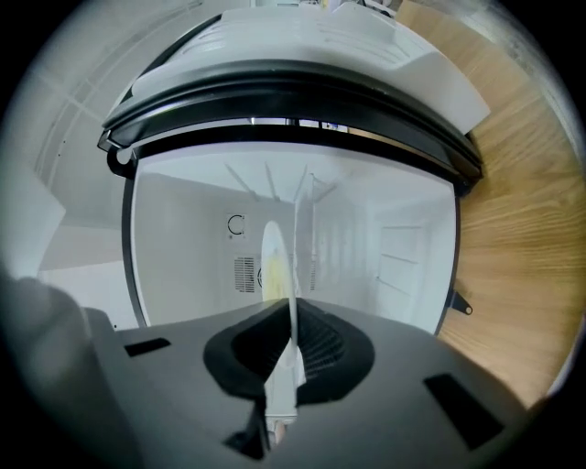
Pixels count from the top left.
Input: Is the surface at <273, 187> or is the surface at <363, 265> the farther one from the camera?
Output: the surface at <363, 265>
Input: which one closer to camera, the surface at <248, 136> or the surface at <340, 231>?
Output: the surface at <248, 136>
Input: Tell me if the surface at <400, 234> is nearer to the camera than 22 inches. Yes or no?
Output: yes
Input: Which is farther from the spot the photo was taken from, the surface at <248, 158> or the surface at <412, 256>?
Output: the surface at <412, 256>
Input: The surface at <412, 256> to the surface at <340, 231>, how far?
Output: approx. 6.2 inches
